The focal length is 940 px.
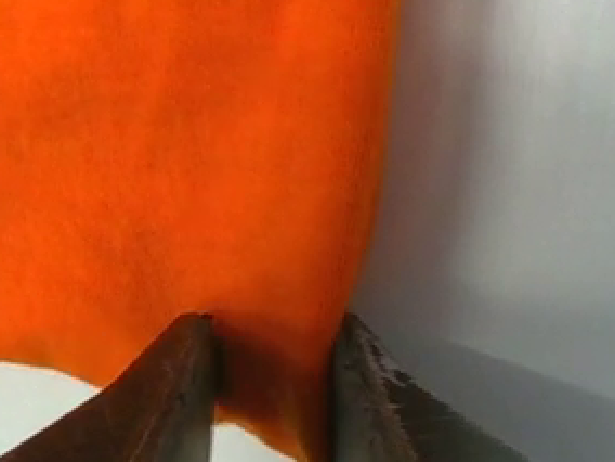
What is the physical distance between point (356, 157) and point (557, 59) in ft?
0.101

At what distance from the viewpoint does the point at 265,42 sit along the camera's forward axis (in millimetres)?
137

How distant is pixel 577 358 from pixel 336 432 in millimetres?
36

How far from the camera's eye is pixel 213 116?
0.145 meters

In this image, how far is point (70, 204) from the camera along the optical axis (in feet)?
0.521

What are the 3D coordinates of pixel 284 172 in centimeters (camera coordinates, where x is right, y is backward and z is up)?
(-0.4, -14.0, 0.9)

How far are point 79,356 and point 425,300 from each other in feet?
0.212

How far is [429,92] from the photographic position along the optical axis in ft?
0.434

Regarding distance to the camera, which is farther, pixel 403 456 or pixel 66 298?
pixel 66 298

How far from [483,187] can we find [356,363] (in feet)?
0.107

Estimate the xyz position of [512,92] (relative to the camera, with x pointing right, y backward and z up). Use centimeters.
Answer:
(2.7, -12.7, 1.9)

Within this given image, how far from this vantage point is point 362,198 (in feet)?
0.449

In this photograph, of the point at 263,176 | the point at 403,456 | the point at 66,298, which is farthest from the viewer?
the point at 66,298

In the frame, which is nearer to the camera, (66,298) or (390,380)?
(390,380)

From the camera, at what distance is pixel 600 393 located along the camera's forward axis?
0.133 m

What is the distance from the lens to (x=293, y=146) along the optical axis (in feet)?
0.454

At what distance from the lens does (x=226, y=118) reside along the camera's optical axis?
5.65 inches

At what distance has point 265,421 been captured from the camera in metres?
0.155

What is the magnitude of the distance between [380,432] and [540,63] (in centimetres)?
5.6

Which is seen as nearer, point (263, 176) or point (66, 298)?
point (263, 176)

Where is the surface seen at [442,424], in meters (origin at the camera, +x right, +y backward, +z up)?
(0.014, -0.097, -0.019)

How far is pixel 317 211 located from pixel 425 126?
0.066 ft

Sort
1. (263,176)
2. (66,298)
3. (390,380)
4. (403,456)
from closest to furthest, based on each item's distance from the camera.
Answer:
(403,456) → (390,380) → (263,176) → (66,298)
